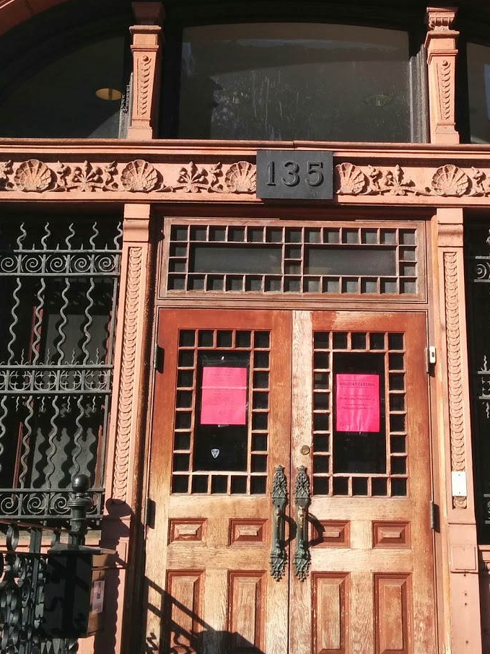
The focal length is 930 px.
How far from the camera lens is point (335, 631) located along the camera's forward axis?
20.9 ft

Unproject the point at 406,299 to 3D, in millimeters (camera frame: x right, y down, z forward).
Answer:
(1193, -205, 6844)

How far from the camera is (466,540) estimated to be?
6.31 metres

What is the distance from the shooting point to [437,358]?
6675mm

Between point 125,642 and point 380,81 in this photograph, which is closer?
point 125,642

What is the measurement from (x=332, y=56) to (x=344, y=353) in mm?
2592

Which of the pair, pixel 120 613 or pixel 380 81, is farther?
pixel 380 81

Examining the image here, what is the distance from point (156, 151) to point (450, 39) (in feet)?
8.29

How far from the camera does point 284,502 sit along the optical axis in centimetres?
648

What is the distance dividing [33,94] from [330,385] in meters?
3.48

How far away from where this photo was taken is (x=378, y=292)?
22.6 feet

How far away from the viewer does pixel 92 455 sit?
6.92 m

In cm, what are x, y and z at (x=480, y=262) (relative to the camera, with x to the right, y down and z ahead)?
(178, -49, 694)

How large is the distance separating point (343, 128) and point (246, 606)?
3680 mm

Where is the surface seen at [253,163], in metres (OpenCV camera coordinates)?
(0.06, -1.24, 7.00)

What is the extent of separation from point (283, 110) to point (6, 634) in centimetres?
439

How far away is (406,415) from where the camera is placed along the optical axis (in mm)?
6680

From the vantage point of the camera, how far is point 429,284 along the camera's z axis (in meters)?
6.86

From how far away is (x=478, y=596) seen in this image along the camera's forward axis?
6217 mm

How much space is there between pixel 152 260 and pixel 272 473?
178cm
